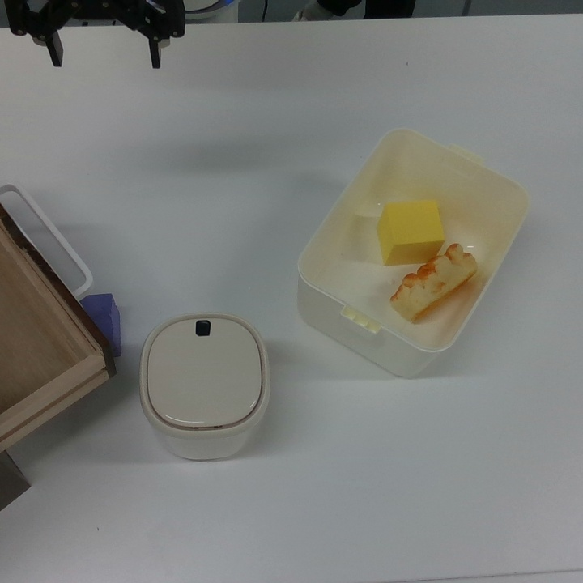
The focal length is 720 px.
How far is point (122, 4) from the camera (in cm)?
60.2
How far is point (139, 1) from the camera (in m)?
0.62
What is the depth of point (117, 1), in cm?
59.9
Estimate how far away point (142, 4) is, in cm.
62.5
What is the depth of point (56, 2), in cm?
60.1
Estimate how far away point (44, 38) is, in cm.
63.9
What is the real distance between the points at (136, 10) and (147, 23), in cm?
1.5
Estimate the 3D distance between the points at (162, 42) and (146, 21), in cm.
3.2
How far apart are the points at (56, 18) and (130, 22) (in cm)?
6.2
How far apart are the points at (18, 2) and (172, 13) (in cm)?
12.7
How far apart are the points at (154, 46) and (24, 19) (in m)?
0.11
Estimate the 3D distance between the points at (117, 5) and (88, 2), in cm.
2.4
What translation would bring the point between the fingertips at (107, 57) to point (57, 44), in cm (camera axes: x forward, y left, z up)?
-1.8, 4.3, 0.6
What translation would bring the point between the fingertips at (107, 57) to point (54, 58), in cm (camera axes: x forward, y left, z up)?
-1.6, 4.6, -0.6
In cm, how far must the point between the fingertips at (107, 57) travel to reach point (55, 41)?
4.9
